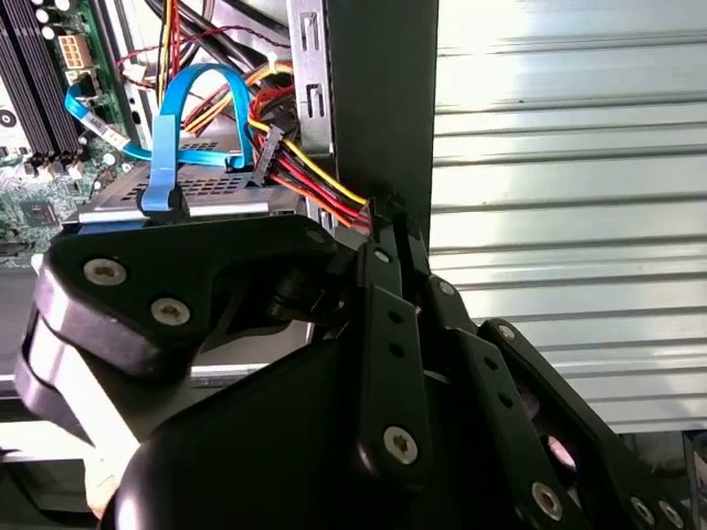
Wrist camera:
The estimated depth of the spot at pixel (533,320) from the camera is 43 cm.
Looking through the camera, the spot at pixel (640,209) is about 37 cm away.
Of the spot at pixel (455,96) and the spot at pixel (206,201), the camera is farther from the spot at pixel (455,96).
